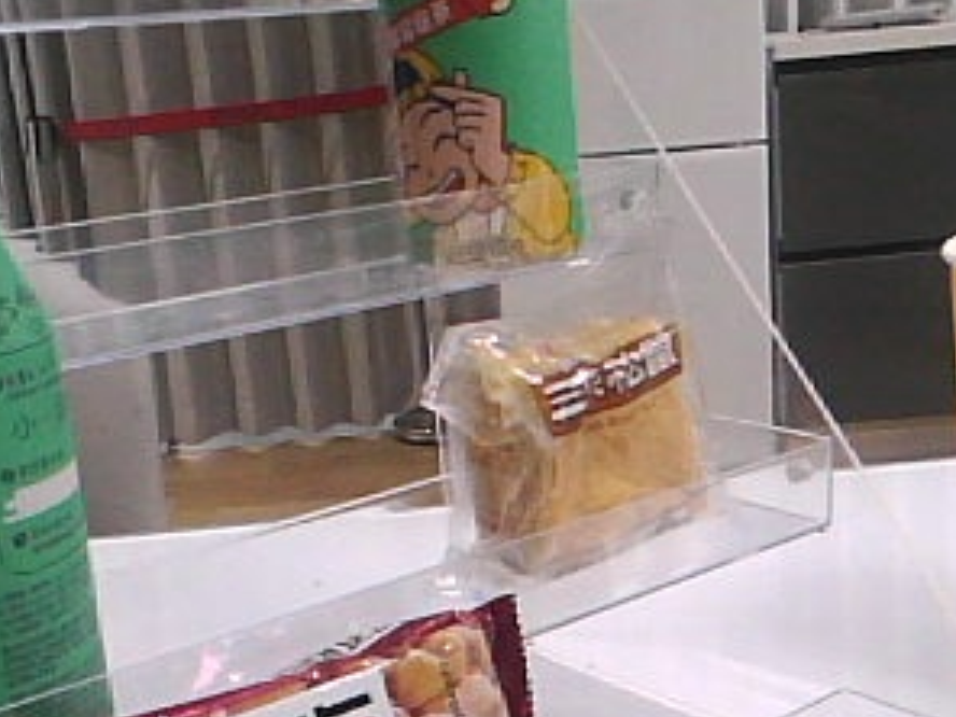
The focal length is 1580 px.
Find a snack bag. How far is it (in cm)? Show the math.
Position in the image: (570, 405)
Edge pixels: (543, 307), (598, 557)
Size in the image = sqrt((598 - 543)^2 + (557 - 307)^2) = 256 px
Physical size ≈ 8.6 cm
Distance = focal length * physical size / size in the image = 1580 * 8.6 / 256 = 53.1 cm
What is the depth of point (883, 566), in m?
0.794
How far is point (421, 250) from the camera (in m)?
0.537
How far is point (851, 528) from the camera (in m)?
0.854
